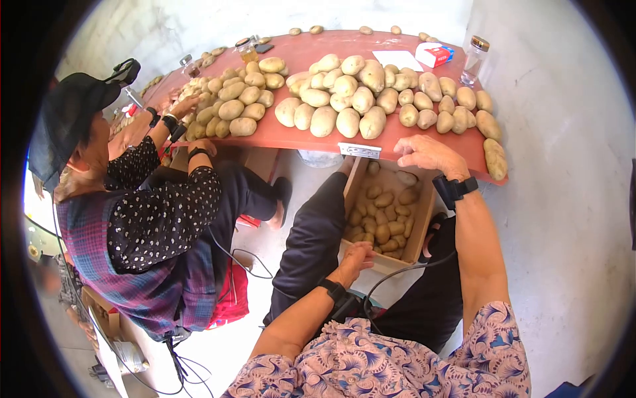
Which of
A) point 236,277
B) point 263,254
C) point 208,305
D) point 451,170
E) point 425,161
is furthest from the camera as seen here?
point 263,254

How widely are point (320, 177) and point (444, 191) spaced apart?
62.0 centimetres

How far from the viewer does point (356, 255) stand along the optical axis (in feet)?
1.449

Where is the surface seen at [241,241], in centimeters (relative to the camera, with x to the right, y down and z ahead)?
(-42.8, 16.0, 83.8)

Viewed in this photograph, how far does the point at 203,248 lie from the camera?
1.265ft

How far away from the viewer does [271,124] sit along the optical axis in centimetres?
52.5

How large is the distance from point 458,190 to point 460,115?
27.8cm

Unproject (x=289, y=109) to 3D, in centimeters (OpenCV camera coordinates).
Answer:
(-12.3, -25.2, 48.2)

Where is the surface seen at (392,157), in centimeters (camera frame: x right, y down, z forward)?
(13.6, -11.8, 47.4)

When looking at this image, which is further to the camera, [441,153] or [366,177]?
[366,177]

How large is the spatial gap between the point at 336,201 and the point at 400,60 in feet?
1.879

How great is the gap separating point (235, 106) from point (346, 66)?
0.311m

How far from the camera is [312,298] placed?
35.8cm

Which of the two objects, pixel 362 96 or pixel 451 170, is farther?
pixel 362 96

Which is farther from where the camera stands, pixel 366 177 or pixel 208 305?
pixel 366 177

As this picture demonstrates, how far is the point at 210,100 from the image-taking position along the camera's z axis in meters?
0.542

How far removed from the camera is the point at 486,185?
55.2 centimetres

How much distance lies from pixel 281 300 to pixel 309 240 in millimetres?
152

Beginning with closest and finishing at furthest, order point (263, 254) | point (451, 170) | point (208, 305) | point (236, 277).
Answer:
point (451, 170) < point (208, 305) < point (236, 277) < point (263, 254)

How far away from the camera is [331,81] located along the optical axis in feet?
1.434

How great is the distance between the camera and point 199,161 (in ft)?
1.375

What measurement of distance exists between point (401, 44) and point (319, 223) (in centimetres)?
82.1

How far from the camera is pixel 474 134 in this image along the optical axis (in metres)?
0.460
